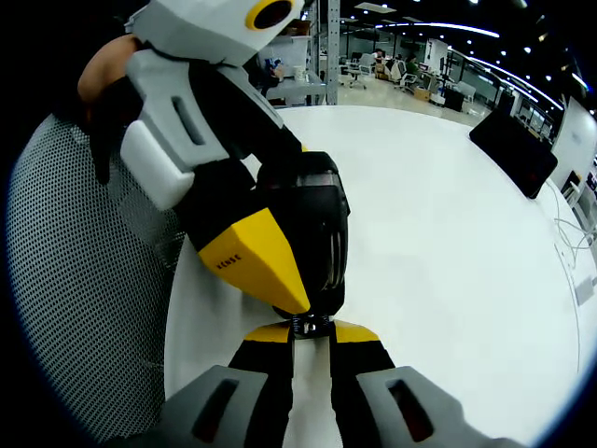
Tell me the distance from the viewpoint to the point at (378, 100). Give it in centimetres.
268.1 centimetres.
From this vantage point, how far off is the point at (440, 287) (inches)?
5.1 inches.
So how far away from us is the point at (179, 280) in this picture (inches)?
5.6 inches.
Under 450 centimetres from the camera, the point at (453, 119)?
Yes.
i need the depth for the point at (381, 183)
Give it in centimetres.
20.8 centimetres.
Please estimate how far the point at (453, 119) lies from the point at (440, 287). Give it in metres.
4.100 metres.
